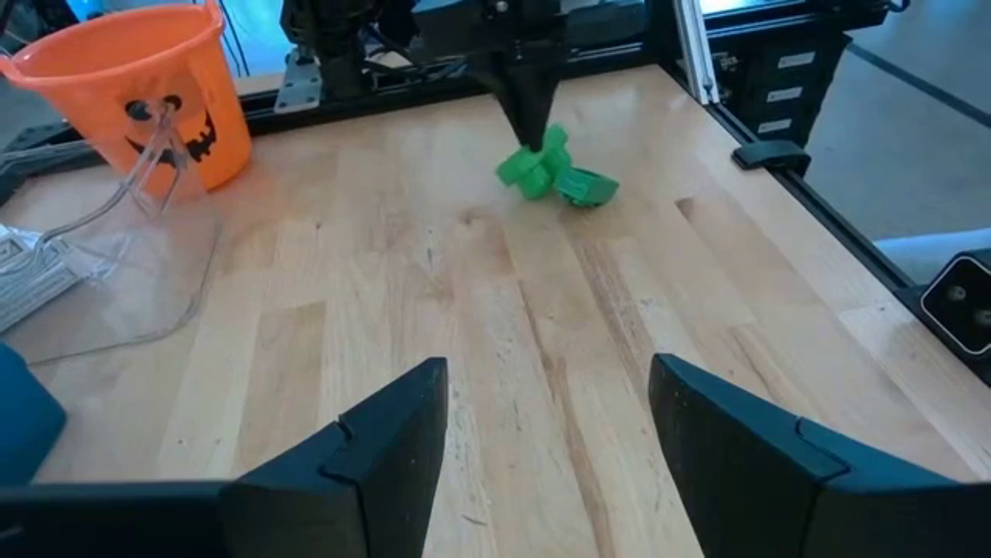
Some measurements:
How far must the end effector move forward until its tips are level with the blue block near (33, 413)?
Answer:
6.0 in along the approach axis.
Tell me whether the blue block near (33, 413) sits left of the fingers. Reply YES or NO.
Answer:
YES
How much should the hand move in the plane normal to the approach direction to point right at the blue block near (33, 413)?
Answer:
Shift 11.3 in left and 4.6 in down.
